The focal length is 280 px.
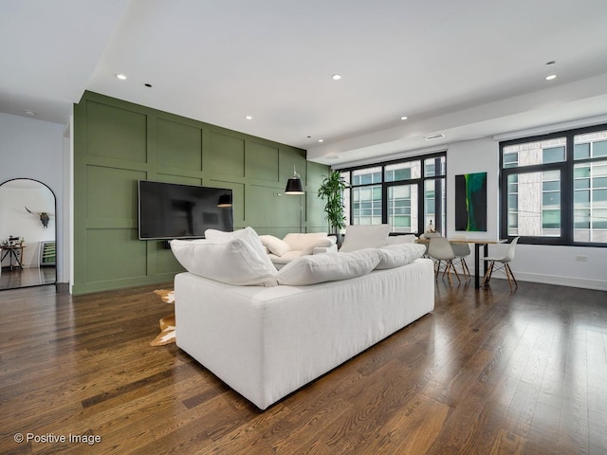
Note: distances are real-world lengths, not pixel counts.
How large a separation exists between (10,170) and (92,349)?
13.2 ft

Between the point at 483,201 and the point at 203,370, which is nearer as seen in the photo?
the point at 203,370

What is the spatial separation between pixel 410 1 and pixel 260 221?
15.4 feet

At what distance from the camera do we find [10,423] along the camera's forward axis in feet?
4.48

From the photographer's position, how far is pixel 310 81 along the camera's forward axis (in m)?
3.73

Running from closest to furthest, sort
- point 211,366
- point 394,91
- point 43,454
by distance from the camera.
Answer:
point 43,454
point 211,366
point 394,91

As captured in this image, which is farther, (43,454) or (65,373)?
(65,373)

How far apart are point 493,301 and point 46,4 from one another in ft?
17.4

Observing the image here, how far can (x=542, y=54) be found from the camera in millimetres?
3121

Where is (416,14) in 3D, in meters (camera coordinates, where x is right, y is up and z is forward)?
(1.01, 1.90, 2.51)

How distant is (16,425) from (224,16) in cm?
316

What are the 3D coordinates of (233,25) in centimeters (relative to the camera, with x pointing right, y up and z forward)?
(-66, 190, 264)

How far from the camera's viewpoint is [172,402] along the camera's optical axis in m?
1.53

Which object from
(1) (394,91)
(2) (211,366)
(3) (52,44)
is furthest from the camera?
(1) (394,91)

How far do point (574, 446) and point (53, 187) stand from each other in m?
6.61

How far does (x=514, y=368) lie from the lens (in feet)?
6.28

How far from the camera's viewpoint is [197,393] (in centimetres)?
162

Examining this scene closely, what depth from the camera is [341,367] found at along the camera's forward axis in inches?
75.6

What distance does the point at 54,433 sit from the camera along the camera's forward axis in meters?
1.30

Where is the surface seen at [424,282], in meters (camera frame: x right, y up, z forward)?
(1.24, -0.57, 2.87)

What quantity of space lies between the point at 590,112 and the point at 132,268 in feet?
24.1

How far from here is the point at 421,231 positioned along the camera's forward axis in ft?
21.1

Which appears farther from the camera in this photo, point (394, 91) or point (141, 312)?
point (394, 91)
